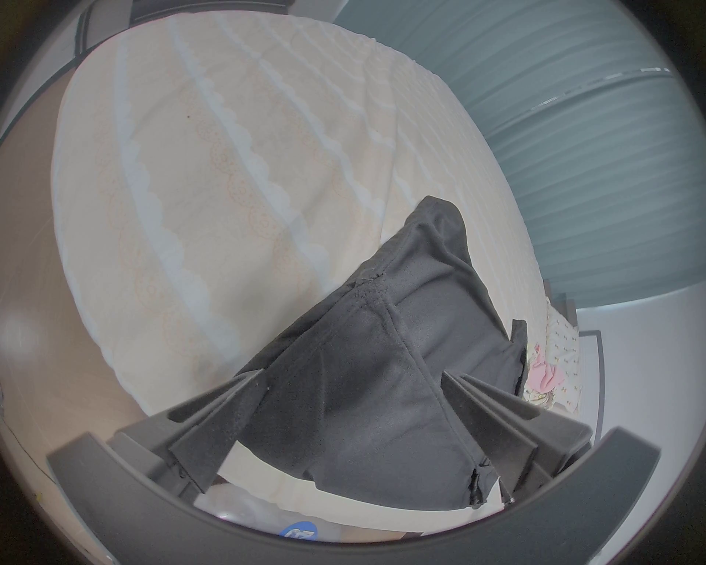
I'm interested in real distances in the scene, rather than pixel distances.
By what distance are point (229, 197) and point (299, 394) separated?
13.1cm

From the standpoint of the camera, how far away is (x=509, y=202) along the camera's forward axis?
2.173 feet

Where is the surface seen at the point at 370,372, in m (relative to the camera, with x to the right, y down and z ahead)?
(0.013, 0.066, 0.131)

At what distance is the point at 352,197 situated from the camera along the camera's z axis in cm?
15.9

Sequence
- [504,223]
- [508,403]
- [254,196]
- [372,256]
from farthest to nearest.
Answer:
1. [504,223]
2. [372,256]
3. [254,196]
4. [508,403]

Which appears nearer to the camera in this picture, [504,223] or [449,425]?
[449,425]

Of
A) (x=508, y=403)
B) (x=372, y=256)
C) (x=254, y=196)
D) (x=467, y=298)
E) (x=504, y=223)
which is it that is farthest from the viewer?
(x=504, y=223)

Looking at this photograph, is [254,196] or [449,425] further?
[449,425]

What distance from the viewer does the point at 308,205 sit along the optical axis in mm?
135

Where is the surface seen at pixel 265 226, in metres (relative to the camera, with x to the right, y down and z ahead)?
(-0.056, -0.036, 0.115)

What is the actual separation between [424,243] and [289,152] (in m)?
0.15

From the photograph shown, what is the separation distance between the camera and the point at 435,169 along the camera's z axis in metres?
0.27

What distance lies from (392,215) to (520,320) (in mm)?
461

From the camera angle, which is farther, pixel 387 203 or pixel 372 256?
pixel 387 203

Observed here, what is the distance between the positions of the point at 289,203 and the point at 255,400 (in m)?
0.12

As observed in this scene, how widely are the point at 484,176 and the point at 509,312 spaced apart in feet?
1.39

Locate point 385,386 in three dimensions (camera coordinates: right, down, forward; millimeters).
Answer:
(25, 80, 135)

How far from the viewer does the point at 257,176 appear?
11.6cm

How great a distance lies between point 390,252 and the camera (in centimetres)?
16.0

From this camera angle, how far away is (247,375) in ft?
0.25

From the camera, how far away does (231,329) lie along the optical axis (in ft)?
0.31

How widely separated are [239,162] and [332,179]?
75 millimetres

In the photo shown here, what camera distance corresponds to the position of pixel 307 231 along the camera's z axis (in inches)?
5.15
